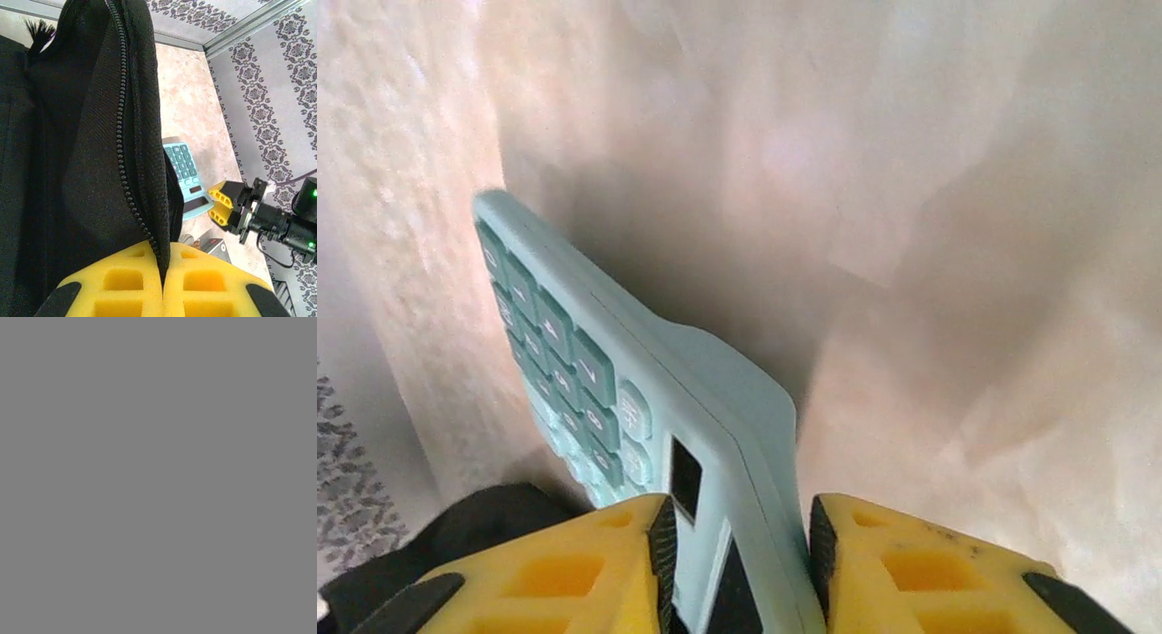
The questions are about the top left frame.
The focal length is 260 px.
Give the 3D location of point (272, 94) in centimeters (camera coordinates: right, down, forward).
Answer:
(30.7, -17.3, 69.1)

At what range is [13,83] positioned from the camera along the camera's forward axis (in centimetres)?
26.8

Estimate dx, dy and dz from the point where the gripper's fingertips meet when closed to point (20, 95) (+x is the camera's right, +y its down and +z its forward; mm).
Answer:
(-143, -98, 171)

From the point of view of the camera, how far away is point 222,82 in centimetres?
78.3

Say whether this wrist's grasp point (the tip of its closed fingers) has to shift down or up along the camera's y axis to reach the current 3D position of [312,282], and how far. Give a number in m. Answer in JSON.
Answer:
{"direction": "down", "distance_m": 0.307}

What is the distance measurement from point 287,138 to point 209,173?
251 mm

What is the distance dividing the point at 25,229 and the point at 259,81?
681mm

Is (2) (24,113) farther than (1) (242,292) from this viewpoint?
Yes

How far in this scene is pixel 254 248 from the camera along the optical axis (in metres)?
0.676

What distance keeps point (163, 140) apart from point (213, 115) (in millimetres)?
219

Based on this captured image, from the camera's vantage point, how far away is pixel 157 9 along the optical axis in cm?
53.8

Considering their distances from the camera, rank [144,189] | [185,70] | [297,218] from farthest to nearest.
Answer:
[185,70] → [297,218] → [144,189]

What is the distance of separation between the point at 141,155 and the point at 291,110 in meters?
0.690

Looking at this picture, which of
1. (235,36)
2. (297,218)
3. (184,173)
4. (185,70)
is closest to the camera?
(297,218)

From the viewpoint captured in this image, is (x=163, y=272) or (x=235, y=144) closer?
(x=163, y=272)

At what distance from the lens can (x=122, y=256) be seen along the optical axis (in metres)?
0.077

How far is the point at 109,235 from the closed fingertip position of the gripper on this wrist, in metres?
0.030

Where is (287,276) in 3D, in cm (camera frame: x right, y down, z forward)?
(37.7, 34.8, 74.8)

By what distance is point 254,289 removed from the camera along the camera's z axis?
0.200 feet

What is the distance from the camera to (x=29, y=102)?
0.265 meters

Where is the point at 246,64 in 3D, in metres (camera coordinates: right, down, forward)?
(0.248, -0.264, 0.725)

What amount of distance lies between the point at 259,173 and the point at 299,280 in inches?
12.72

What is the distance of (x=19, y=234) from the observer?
0.219 m

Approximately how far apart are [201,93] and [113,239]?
604 mm

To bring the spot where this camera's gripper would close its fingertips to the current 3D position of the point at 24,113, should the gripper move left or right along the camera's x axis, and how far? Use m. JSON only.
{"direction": "left", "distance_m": 0.135}

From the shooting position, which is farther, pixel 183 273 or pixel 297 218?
pixel 297 218

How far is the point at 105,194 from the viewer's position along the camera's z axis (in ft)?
0.360
